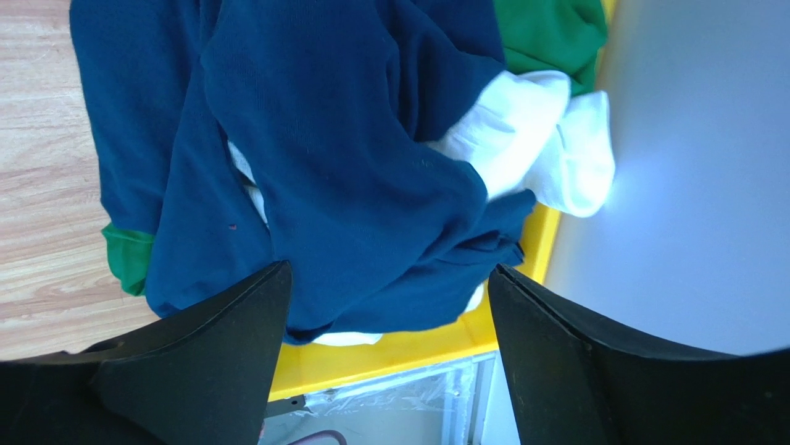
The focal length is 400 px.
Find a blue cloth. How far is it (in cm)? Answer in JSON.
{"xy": [330, 82], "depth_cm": 13.9}
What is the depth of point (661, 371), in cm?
5.2
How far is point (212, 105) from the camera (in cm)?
14.0
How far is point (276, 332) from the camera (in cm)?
12.8
